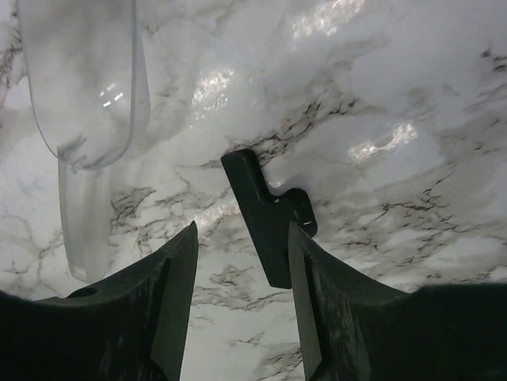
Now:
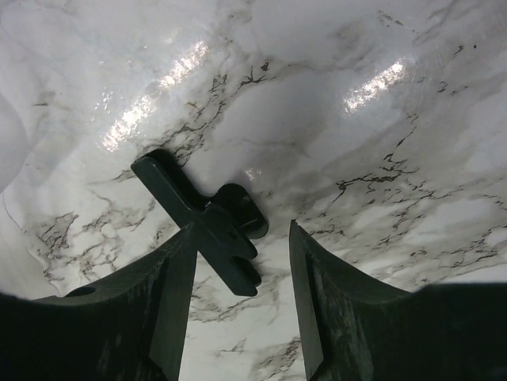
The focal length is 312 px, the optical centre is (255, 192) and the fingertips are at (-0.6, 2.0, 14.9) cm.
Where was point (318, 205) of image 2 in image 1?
[362, 220]
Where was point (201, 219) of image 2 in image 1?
[267, 213]
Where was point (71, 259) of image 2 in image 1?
[132, 229]
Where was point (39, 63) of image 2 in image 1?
[176, 65]
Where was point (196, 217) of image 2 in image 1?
[262, 211]
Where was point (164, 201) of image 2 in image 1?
[238, 192]
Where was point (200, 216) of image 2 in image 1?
[268, 209]
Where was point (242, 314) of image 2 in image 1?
[268, 307]
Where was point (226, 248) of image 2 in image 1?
[279, 242]
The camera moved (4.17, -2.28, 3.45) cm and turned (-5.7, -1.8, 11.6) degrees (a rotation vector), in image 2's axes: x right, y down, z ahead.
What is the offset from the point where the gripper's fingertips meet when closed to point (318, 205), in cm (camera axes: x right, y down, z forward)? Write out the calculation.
In image 1: (362, 220)
Lens distortion: small
Corrected for the turn = (362, 220) rotated by (5.7, 1.8, -11.6) degrees = (373, 166)
Shift in x = 373 - 318 = 55 px
Pixels from centre = 373 - 255 = 118 px
Depth = (focal length · move right - pixels from centre · move ahead) / shift = (312 · 4.17 - 118 · 3.45) / 55 = (1301.04 - 407.1) / 55 = 893.94 / 55 = 16.3 cm
Right of the camera = (x - centre x) · depth / focal length = (318 - 255) · 16.3 / 312 = 3.3 cm
Down from the camera = (y - centre y) · depth / focal length = (205 - 192) · 16.3 / 312 = 0.7 cm
From the fingertips = (right, down, depth) - fingertips = (3.3, 0.7, 16.3) - (-0.6, 2.0, 14.9) = (3.9, -1.3, 1.4) cm
Between the fingers? no
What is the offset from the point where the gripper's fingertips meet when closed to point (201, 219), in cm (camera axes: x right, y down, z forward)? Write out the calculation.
In image 1: (267, 213)
Lens distortion: small
Corrected for the turn = (267, 213) rotated by (5.7, 1.8, -11.6) degrees = (278, 178)
Shift in x = 278 - 201 = 77 px
Pixels from centre = 278 - 255 = 23 px
Depth = (focal length · move right - pixels from centre · move ahead) / shift = (312 · 4.17 - 23 · 3.45) / 77 = (1301.04 - 79.35) / 77 = 1221.69 / 77 = 15.9 cm
Right of the camera = (x - centre x) · depth / focal length = (201 - 255) · 15.9 / 312 = -2.8 cm
Down from the camera = (y - centre y) · depth / focal length = (219 - 192) · 15.9 / 312 = 1.4 cm
From the fingertips = (right, down, depth) - fingertips = (-2.8, 1.4, 15.9) - (-0.6, 2.0, 14.9) = (-2.2, -0.6, 1.0) cm
Between the fingers? maybe
